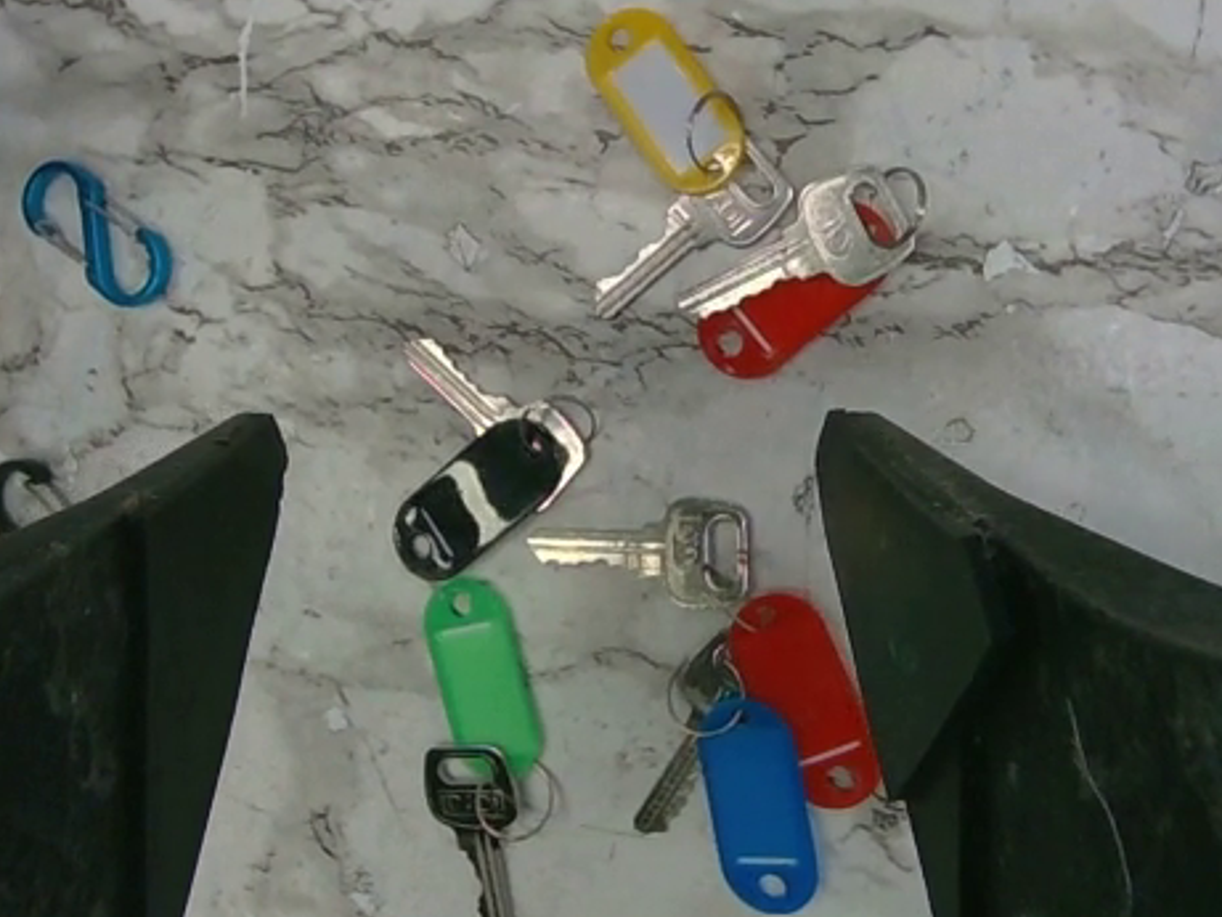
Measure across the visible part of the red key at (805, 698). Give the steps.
Physical size: about 4.8 cm
Endpoints: (755, 597), (857, 800)
Size in the image = sqrt((857 - 755)^2 + (800 - 597)^2) = 227 px
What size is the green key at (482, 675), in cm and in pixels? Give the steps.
Physical size: about 4.1 cm
Endpoints: (457, 579), (501, 748)
Size in the image = sqrt((501 - 457)^2 + (748 - 579)^2) = 175 px
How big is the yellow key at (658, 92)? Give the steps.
Physical size: about 4.8 cm
Endpoints: (602, 23), (729, 180)
Size in the image = sqrt((729 - 602)^2 + (180 - 23)^2) = 202 px
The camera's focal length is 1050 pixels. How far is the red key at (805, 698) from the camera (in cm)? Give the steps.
Distance = focal length * physical size / size in the image = 1050 * 4.8 / 227 = 22.2 cm
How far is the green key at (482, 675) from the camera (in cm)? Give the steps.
Distance = focal length * physical size / size in the image = 1050 * 4.1 / 175 = 24.6 cm
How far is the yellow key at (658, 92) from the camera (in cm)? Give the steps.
Distance = focal length * physical size / size in the image = 1050 * 4.8 / 202 = 25.0 cm
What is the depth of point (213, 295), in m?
0.273
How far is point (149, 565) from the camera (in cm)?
10.5
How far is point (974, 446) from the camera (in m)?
0.222
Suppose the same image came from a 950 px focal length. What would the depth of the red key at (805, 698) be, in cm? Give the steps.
Distance = focal length * physical size / size in the image = 950 * 4.8 / 227 = 20.1 cm
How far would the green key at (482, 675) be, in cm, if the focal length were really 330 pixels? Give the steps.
Distance = focal length * physical size / size in the image = 330 * 4.1 / 175 = 7.7 cm
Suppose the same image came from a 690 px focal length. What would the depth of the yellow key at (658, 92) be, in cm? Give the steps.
Distance = focal length * physical size / size in the image = 690 * 4.8 / 202 = 16.4 cm
